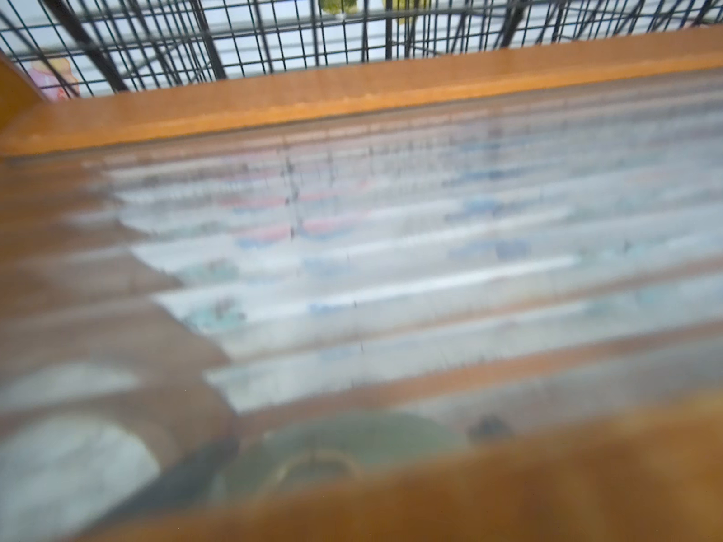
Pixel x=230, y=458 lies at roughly 74 millimeters from the camera.
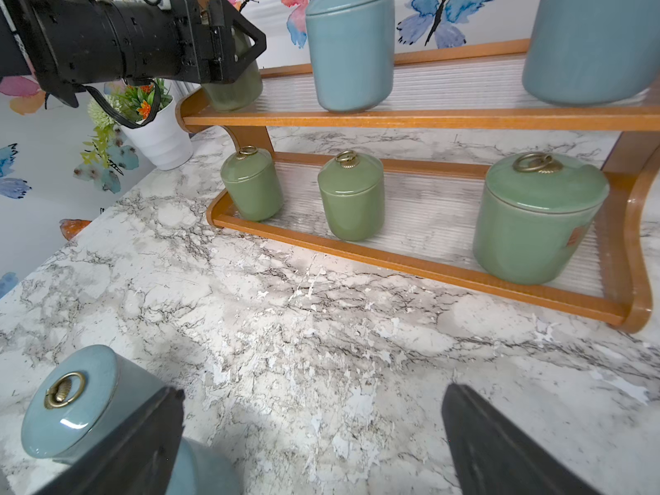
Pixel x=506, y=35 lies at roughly 420 millimeters from the camera.
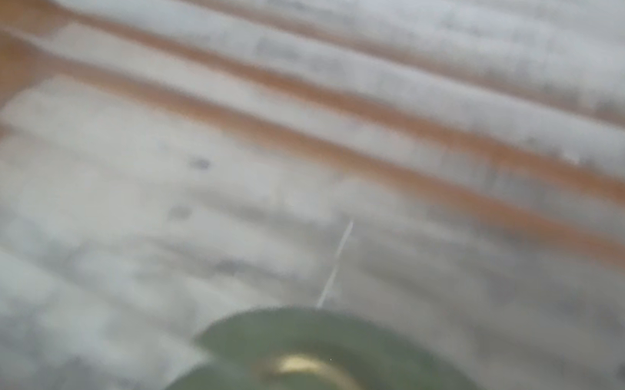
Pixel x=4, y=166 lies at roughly 245 millimeters from the camera.
